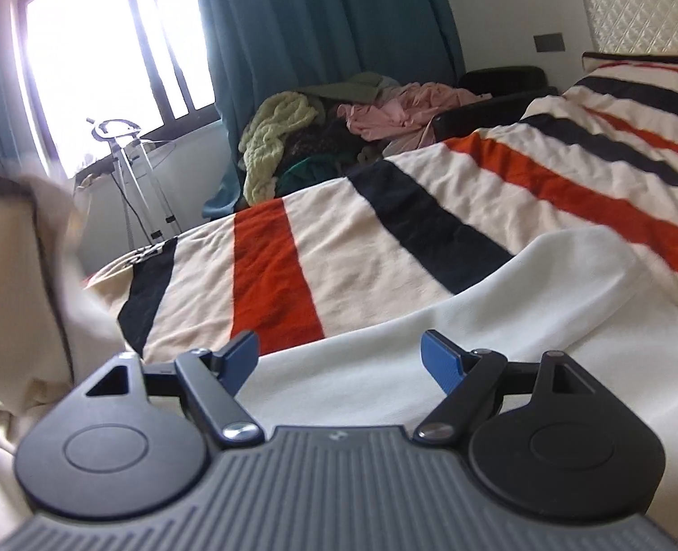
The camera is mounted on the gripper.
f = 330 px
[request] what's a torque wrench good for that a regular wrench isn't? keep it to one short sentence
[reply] it lets you tighten a bolt to a specific torque so it's not too loose or too tight.
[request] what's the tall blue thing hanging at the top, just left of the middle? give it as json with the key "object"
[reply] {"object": "curtain"}
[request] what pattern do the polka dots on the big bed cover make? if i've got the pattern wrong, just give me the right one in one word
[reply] stripes
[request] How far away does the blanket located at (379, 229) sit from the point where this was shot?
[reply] 42.0 cm
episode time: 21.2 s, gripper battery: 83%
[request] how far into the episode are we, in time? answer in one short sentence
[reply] we're 21.2 s into the episode.
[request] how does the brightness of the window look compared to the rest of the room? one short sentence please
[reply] the window is blown out to almost pure white while the room is much dimmer.
